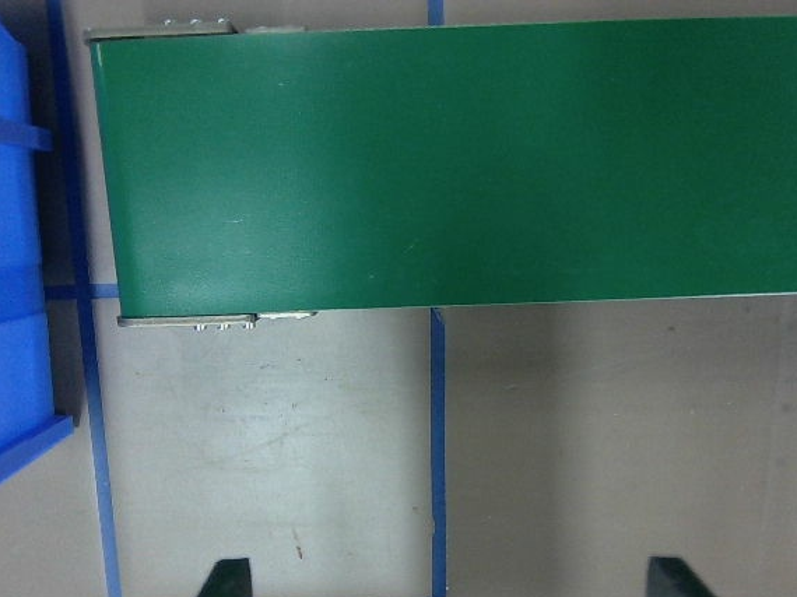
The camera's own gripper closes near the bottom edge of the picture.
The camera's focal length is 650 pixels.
1. distance gripper fingertips→the blue bin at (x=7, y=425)?
Roughly 342 millimeters.
